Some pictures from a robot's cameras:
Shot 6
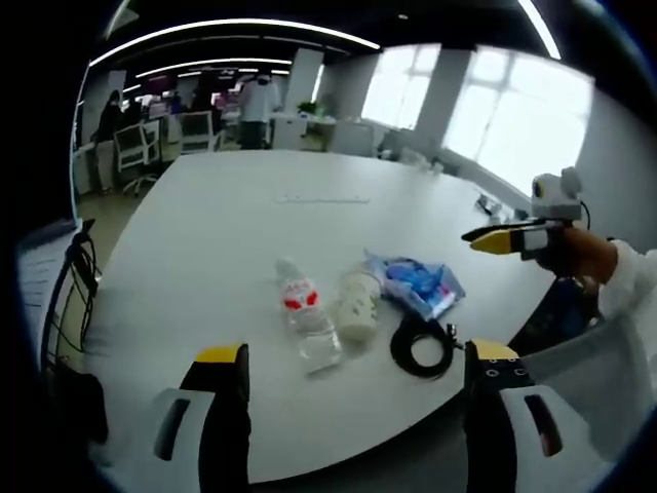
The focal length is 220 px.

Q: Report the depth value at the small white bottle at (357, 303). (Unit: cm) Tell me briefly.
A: Approximately 28.0 cm.
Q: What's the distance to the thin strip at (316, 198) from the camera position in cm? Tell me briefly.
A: 63.1 cm.
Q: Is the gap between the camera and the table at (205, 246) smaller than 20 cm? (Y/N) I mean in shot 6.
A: N
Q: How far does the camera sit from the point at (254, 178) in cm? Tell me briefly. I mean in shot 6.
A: That's 66.3 cm.
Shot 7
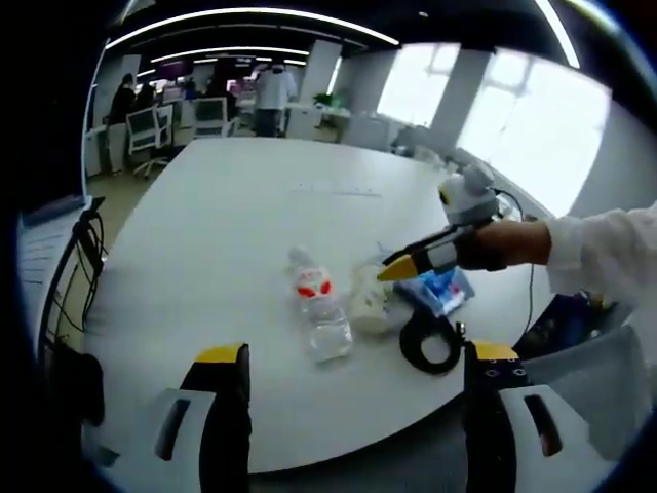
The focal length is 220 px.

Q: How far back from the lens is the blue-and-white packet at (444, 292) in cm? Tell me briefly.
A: Around 36.8 cm.
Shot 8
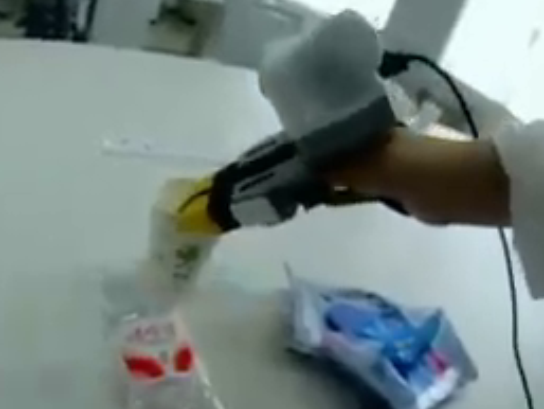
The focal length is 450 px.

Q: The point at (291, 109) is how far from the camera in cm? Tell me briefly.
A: The point at (291, 109) sits about 25.9 cm away.
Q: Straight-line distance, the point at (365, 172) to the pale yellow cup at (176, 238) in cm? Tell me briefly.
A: Roughly 16.8 cm.
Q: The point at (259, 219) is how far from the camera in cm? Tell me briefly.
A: That's 29.8 cm.
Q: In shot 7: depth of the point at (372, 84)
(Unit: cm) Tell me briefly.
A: 407.0 cm or so.
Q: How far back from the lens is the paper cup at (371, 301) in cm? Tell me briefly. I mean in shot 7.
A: The depth is 27.4 cm.
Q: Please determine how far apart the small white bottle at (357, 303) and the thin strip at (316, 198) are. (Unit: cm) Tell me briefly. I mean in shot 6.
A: About 43.1 cm, straight-line.
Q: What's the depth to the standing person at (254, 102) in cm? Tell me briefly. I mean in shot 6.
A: It's roughly 200.9 cm from the lens.
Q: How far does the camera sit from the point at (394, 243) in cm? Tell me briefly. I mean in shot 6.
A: That's 53.7 cm.
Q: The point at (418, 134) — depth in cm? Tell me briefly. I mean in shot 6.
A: Maybe 234.9 cm.
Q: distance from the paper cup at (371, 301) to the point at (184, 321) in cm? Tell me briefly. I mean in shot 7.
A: Straight line: 26.1 cm.
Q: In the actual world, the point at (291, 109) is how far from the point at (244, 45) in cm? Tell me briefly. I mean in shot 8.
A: Looks like 207.5 cm.
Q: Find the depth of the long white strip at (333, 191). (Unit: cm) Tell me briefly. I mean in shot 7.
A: Looks like 62.0 cm.
